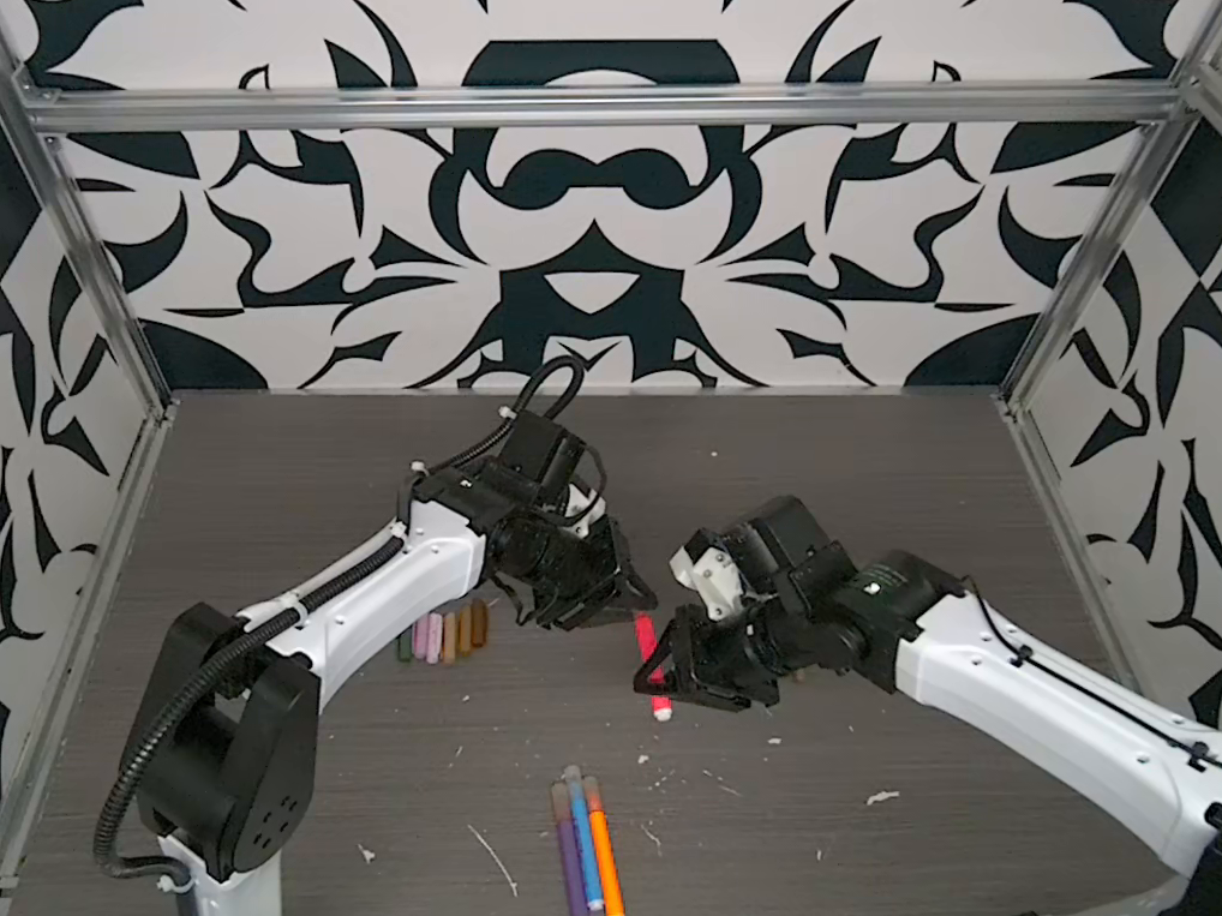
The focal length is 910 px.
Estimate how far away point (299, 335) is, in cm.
120.1
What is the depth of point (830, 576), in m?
0.636
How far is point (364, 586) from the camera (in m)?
0.555
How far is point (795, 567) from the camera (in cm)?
62.9
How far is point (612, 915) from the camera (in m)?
0.807
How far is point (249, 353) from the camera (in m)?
1.221
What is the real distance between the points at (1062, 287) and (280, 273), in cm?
97.6
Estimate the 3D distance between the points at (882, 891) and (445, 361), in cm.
80.7
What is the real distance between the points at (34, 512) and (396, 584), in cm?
64.0
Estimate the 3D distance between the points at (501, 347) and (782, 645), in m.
0.678
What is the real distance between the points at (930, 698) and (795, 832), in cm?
36.1
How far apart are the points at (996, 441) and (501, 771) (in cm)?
79.8
